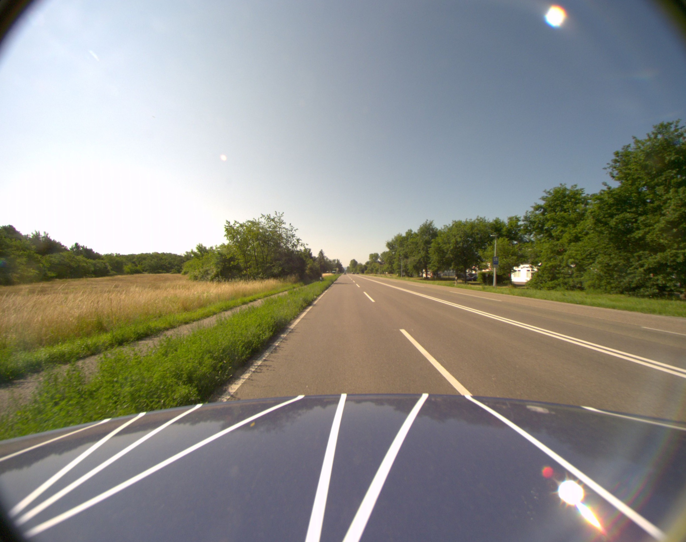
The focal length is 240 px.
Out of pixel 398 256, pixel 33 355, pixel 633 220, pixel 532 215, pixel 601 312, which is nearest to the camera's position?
pixel 33 355

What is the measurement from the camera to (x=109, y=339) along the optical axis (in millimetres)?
6063

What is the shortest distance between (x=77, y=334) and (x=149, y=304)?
2.34m

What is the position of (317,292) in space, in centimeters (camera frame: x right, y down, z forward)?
(-181, 126, 1613)

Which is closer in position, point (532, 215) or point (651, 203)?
point (651, 203)

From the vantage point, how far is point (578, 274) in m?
21.6

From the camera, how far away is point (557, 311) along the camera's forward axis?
33.0 ft

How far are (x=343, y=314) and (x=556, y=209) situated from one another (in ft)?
110

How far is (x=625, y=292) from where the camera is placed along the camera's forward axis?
18.0 metres

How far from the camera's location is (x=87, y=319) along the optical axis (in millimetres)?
6582

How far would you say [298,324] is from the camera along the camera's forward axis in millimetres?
7765

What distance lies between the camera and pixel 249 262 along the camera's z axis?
132ft

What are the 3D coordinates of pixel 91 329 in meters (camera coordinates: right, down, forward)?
(-6.58, 1.46, 6.27)

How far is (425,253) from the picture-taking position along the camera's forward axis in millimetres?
55806

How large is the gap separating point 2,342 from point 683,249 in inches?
985

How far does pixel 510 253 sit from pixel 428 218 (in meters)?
33.4

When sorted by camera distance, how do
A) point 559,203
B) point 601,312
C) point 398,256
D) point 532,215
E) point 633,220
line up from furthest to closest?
point 398,256 → point 532,215 → point 559,203 → point 633,220 → point 601,312

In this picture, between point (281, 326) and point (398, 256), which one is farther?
point (398, 256)

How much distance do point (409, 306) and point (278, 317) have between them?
6348 millimetres

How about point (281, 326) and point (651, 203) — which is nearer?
point (281, 326)

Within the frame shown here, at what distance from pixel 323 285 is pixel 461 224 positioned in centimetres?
2967

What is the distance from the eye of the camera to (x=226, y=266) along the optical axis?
1441 inches

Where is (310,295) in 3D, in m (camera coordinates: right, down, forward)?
(-1.98, 1.26, 14.01)
